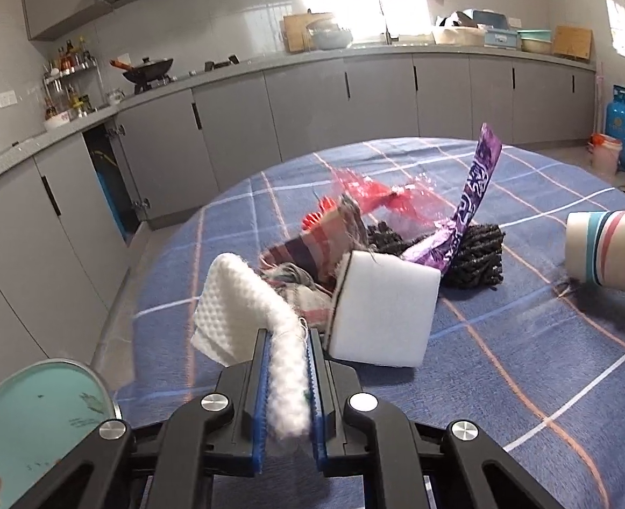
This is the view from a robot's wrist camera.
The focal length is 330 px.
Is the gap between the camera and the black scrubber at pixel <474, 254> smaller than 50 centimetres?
Yes
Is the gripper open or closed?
Closed on an item
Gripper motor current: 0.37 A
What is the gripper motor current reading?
The gripper motor current is 0.37 A.
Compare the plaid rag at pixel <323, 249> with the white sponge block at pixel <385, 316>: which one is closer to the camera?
white sponge block
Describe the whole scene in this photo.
A robot gripper is at work over a round table covered with a blue checked cloth, where a small pile of mixed items sits in the middle. Behind the table, a kitchen with grey cabinets runs along the wall, with a wok and other kitchenware on the counter.
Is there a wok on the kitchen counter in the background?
Yes, a dark wok is on the counter at the left.
